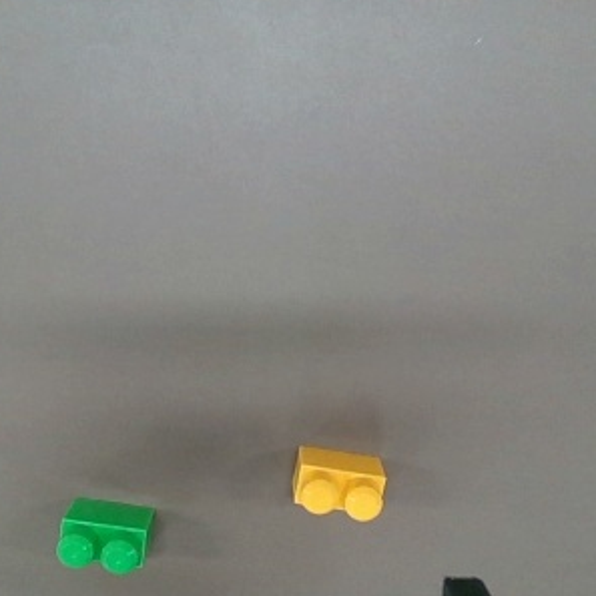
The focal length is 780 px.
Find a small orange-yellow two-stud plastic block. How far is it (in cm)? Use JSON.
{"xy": [332, 480], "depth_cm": 55.5}
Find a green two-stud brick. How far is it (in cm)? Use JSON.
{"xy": [109, 532], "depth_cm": 56.1}
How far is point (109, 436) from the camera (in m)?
0.59
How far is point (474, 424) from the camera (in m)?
0.59
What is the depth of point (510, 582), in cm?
61.1
